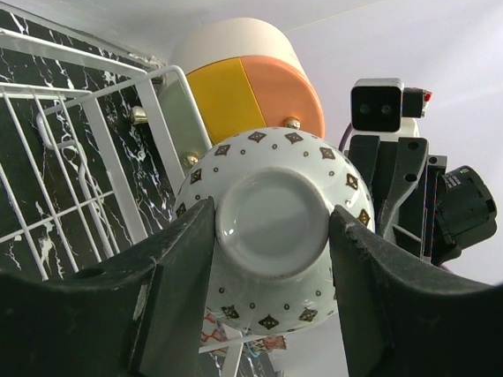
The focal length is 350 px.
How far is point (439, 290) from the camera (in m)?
0.061
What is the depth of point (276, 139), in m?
0.169
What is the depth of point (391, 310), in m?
0.064
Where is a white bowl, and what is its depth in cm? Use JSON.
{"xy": [275, 180], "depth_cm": 14.9}
